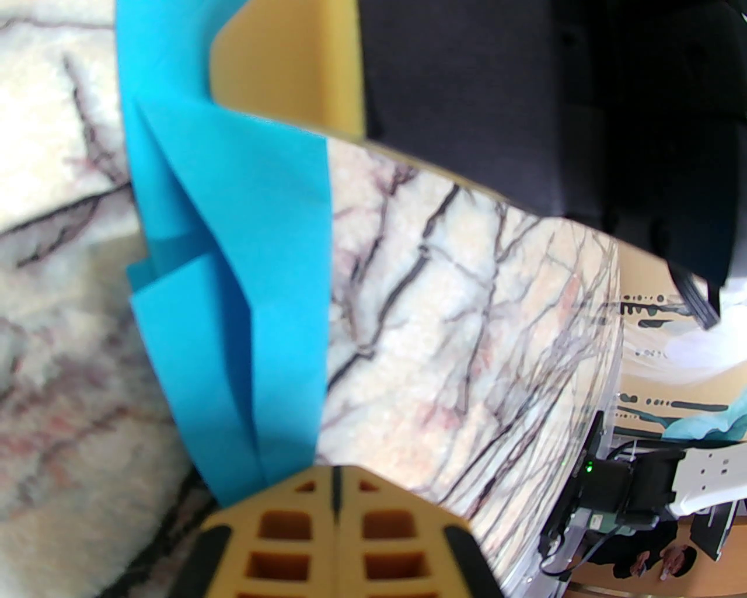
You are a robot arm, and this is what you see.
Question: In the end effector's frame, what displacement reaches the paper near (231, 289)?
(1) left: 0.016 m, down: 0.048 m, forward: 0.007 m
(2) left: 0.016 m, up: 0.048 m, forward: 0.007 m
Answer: 2

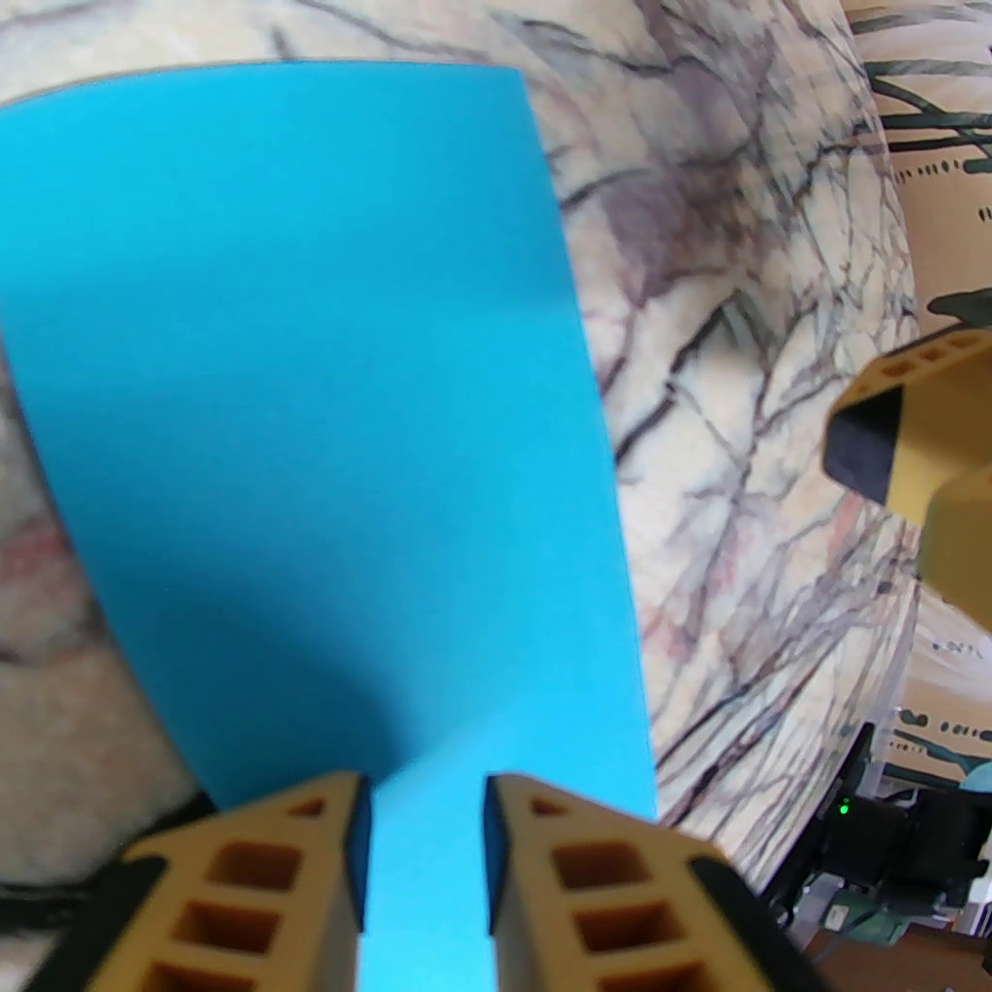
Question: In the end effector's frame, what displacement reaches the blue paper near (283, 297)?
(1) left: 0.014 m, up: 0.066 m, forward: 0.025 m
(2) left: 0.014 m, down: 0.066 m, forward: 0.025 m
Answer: 1

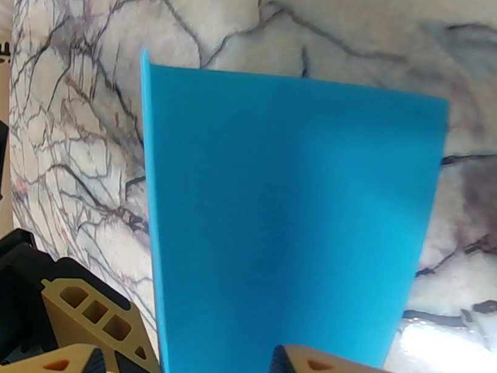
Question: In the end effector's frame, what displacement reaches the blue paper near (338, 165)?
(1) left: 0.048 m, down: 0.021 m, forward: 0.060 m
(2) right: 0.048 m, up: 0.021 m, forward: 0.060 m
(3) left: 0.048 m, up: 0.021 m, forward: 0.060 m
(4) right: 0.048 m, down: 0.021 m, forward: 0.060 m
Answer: 2

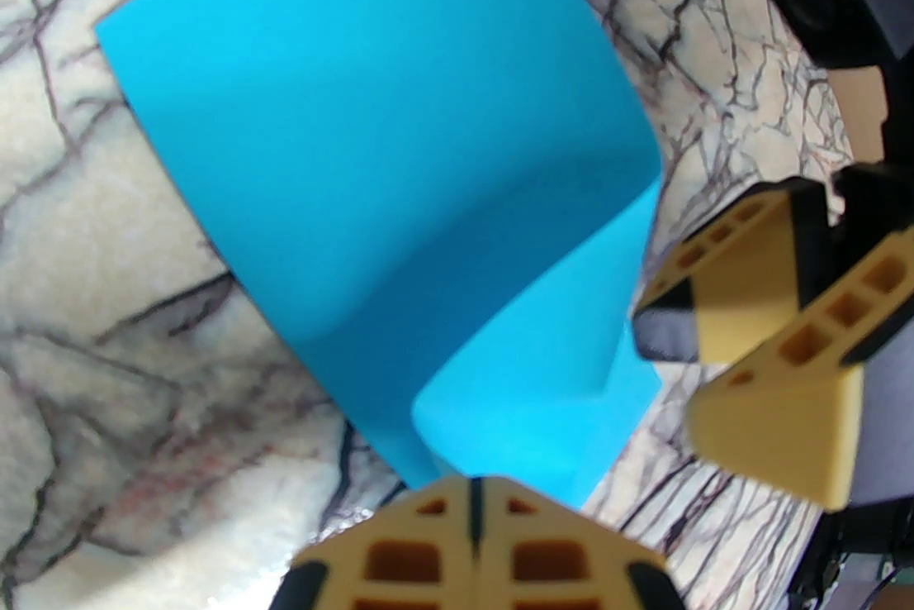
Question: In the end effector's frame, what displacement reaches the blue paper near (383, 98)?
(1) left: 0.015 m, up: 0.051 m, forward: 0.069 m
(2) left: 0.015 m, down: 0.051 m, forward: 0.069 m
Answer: 1

